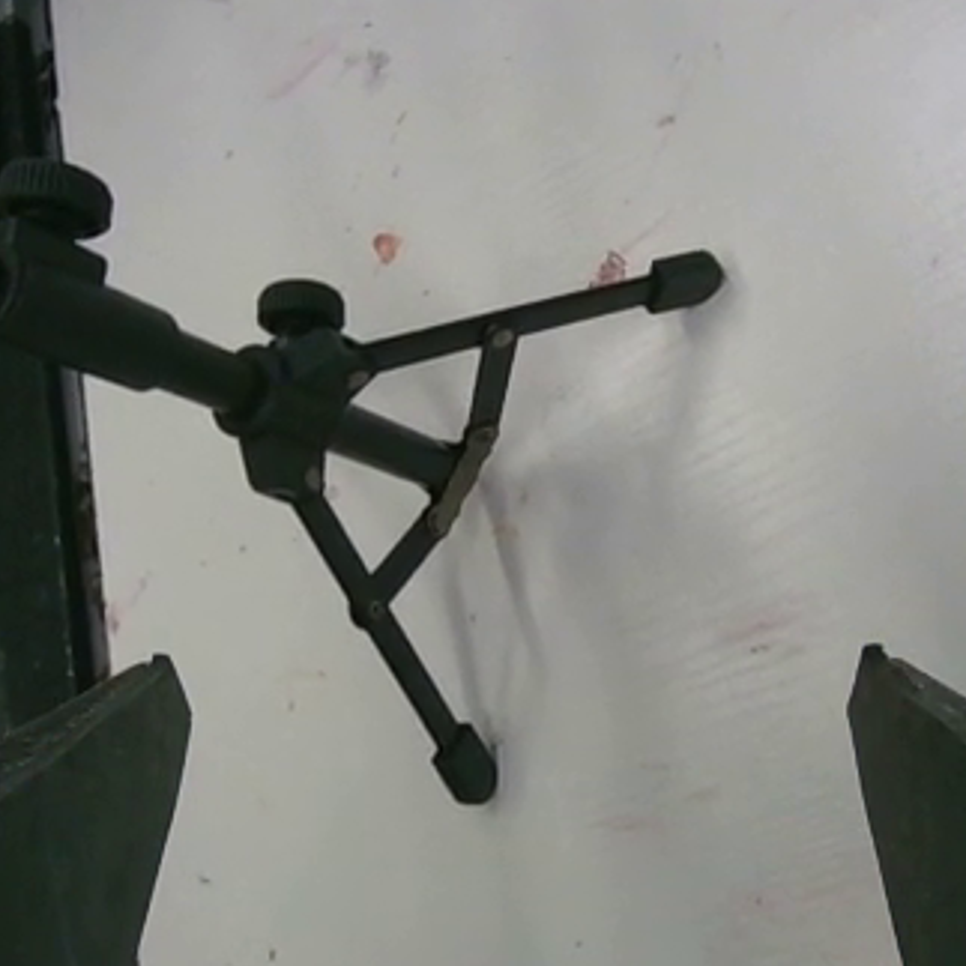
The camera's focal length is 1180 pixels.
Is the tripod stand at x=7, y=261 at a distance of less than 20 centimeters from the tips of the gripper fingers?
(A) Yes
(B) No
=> (A) Yes
